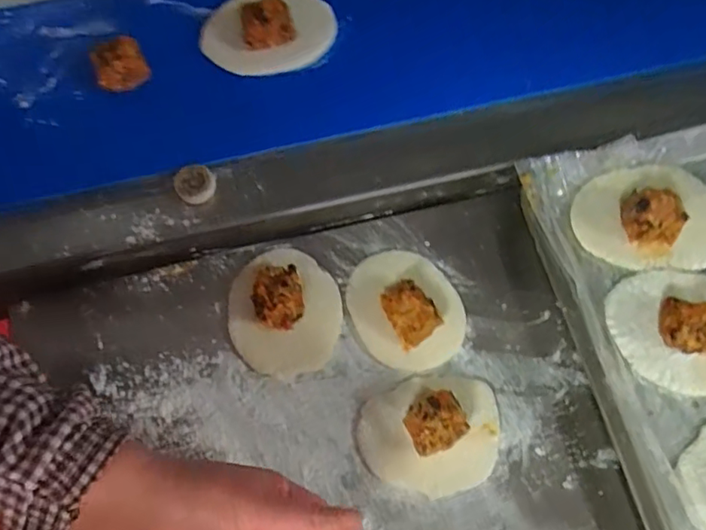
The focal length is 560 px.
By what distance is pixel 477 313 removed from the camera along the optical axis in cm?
45.8

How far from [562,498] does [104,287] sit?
0.394 metres

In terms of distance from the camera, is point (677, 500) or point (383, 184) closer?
point (677, 500)

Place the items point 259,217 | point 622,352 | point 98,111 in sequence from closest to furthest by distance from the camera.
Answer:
1. point 622,352
2. point 259,217
3. point 98,111

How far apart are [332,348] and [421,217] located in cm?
13.9

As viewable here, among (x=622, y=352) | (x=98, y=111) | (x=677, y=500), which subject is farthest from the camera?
(x=98, y=111)

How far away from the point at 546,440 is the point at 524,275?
0.431 feet

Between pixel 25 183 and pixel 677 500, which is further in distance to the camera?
pixel 25 183

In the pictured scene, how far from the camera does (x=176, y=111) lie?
534 millimetres

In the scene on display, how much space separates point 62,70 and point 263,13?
18.1 cm

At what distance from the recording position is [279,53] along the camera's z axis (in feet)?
1.571

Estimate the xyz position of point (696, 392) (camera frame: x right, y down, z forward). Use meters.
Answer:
(0.241, 0.090, 0.394)

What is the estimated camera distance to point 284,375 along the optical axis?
0.437 m

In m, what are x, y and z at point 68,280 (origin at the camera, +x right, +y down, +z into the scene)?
(-0.230, 0.013, 0.456)

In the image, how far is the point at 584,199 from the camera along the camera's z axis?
1.461ft

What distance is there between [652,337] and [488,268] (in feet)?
0.432

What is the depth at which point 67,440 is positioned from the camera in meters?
0.288

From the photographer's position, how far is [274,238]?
0.485 meters

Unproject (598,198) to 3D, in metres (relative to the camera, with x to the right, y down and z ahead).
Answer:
(0.196, -0.053, 0.447)

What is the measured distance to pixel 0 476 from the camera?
266 mm

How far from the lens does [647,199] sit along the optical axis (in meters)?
0.409

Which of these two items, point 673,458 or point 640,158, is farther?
point 640,158

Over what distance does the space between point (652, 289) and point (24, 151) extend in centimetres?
54.5
